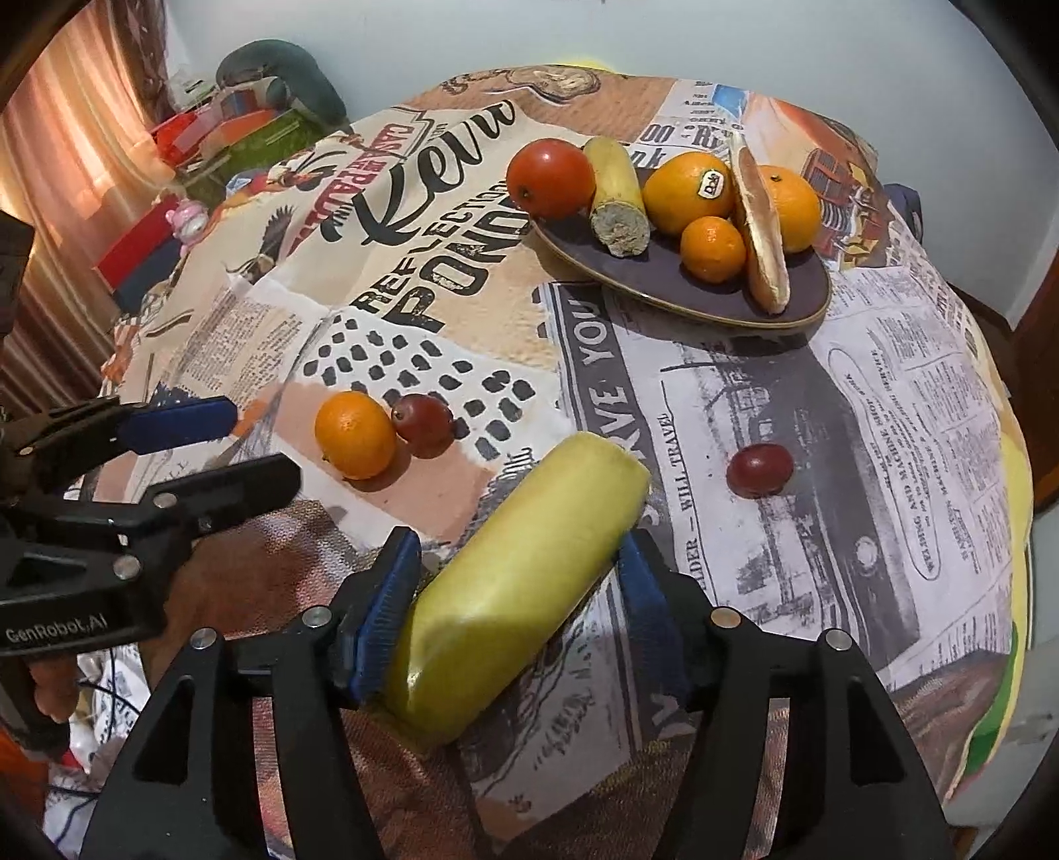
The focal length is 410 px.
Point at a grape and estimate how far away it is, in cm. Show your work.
Pixel: (424, 424)
Opposite edges: (392, 421), (452, 421)
Apparent size = 452 - 392 = 60 px
Actual size ~ 2.3 cm
Distance = focal length * actual size / apparent size = 410 * 2.3 / 60 = 15.7 cm
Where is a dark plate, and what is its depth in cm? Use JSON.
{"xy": [676, 285], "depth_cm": 19.5}
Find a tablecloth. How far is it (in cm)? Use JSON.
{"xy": [861, 430], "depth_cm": 14.4}
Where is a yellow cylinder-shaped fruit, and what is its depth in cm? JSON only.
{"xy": [510, 596], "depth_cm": 9.7}
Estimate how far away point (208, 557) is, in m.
0.131
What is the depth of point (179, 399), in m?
0.197
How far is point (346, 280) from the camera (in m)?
0.239
